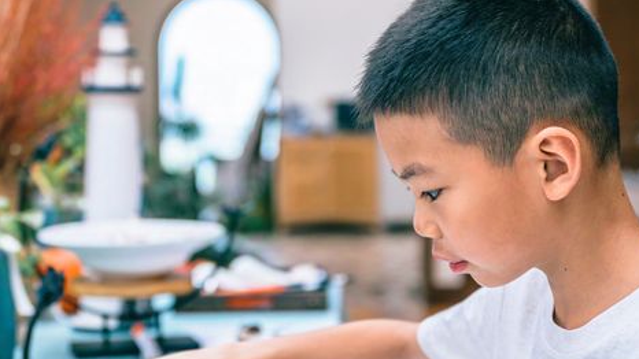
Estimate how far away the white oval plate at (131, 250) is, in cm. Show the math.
Opposite edges: (37, 240), (222, 240)
Actual span: about 28.2 cm
Apparent span = 222 - 37 = 185 px
Focal length: about 1320 px
Distance from the camera = focal length * actual span / apparent span = 1320 * 28.2 / 185 = 201.2 cm
